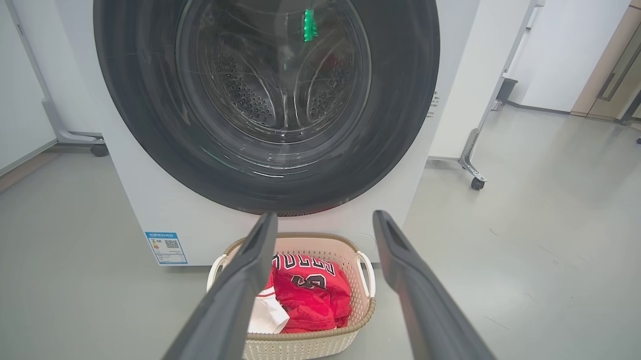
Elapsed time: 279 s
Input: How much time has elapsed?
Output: 279 seconds have elapsed.
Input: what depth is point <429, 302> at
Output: Approximately 6.6 cm
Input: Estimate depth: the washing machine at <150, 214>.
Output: Approximately 48.1 cm
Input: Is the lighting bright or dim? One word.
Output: Bright
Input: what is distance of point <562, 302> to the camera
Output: Approximately 60.1 cm
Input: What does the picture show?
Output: A gripper reaches toward a basket of red and white clothing in front of a white front-loading washing machine.
